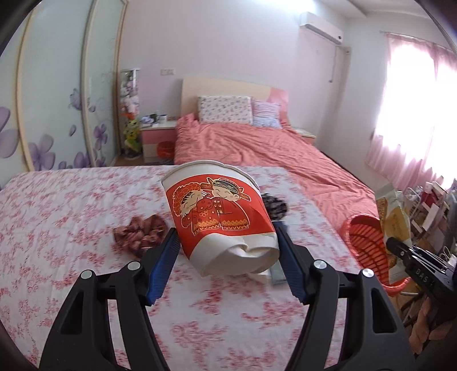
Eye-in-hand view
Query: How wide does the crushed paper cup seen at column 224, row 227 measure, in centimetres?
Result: 5.7
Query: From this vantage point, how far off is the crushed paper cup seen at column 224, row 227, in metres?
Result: 0.093
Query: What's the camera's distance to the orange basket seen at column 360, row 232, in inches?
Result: 17.2
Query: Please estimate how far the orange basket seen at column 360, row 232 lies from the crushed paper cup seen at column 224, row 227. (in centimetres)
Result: 56.9
